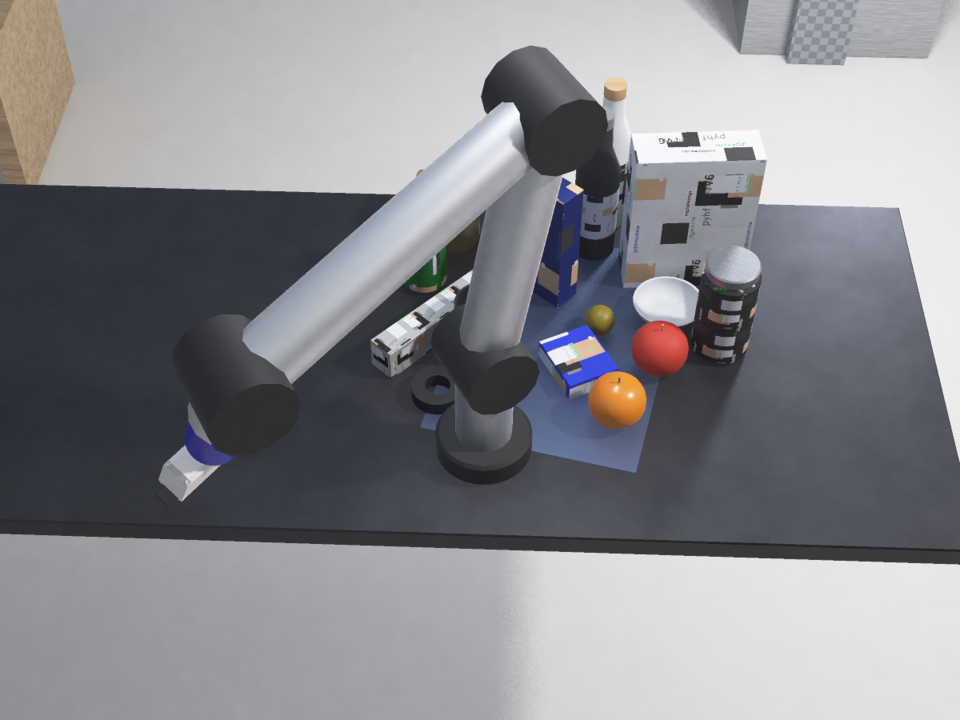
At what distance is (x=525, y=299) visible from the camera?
1.565 m

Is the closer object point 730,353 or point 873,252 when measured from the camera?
point 730,353

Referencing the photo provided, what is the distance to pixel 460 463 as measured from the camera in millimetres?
1717

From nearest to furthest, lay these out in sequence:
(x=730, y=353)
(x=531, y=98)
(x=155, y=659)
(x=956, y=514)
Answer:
(x=531, y=98)
(x=956, y=514)
(x=730, y=353)
(x=155, y=659)

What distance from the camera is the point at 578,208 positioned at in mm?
1834

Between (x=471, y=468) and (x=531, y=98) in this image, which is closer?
(x=531, y=98)

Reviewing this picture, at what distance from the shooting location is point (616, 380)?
1762 millimetres

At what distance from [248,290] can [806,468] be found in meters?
0.775

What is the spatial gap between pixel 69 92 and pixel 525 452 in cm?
225.9

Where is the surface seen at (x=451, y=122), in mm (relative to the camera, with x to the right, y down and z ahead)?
(-69, -578, 3514)

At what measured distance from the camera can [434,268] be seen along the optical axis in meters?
1.921

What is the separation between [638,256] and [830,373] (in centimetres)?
29.4

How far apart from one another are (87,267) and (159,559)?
826 mm

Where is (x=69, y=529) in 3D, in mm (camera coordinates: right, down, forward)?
(-486, 200, 1708)

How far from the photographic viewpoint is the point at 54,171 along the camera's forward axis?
338.6 cm

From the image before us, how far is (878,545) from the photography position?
168.0 centimetres

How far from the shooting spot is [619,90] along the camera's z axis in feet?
6.181
